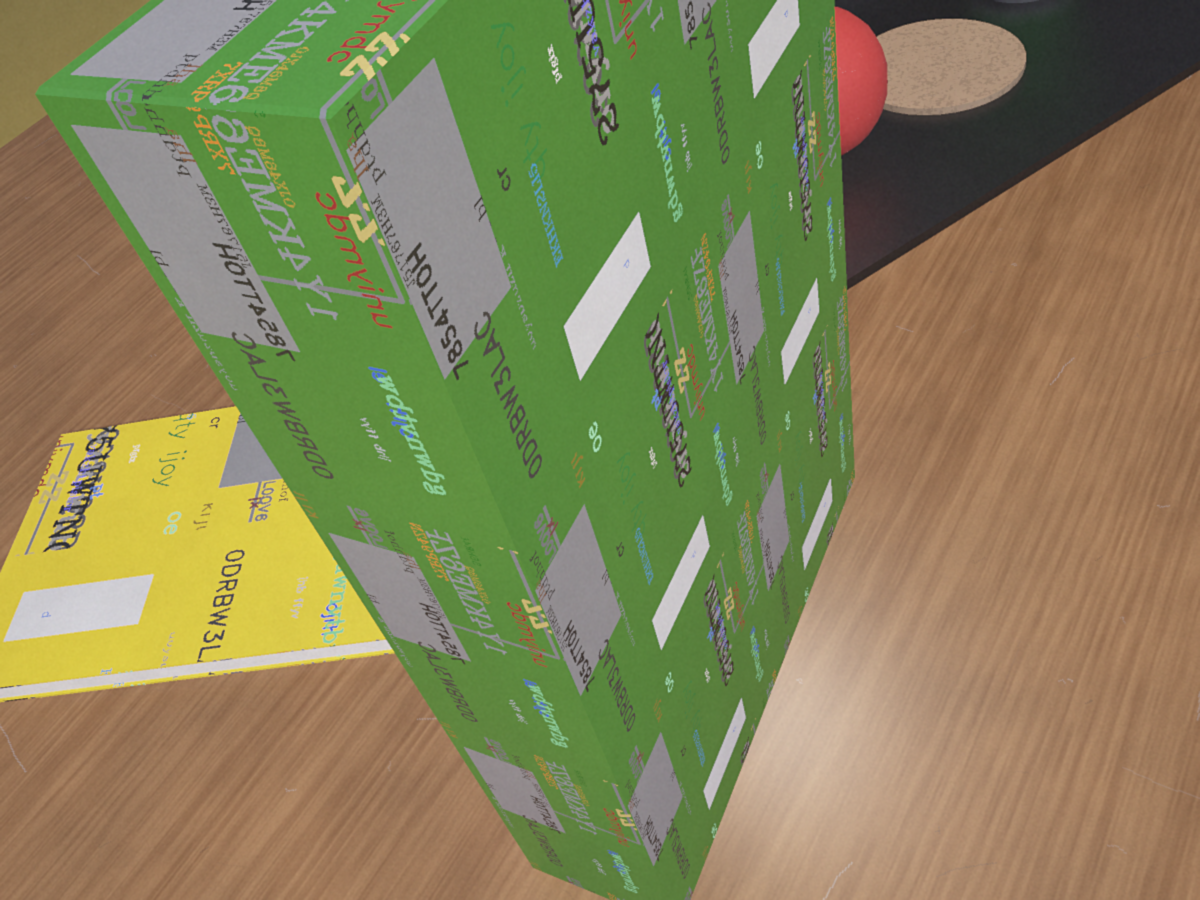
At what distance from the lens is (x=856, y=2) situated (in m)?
0.695

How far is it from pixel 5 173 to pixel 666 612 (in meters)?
0.728

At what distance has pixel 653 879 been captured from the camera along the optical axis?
0.314 m

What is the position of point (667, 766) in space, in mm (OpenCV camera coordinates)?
(19, 88, 299)

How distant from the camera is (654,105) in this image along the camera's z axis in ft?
0.691

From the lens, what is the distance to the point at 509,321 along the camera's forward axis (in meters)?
0.178

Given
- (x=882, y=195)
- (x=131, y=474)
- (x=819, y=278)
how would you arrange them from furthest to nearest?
(x=882, y=195) → (x=131, y=474) → (x=819, y=278)

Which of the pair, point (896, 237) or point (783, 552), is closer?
point (783, 552)

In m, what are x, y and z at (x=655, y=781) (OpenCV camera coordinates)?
(0.015, 0.090, 0.293)

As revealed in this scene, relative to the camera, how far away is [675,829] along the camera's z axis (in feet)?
1.043

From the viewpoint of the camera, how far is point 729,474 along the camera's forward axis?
0.298 meters

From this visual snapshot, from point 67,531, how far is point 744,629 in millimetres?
338

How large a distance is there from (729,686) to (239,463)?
0.283m

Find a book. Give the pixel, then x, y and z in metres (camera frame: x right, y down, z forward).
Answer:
(169, 565), at (-0.190, 0.051, 0.479)

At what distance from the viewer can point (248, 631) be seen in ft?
1.459

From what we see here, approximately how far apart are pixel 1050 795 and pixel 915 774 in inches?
1.64

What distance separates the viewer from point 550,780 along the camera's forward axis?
0.940 ft

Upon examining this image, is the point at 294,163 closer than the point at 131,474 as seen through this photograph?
Yes
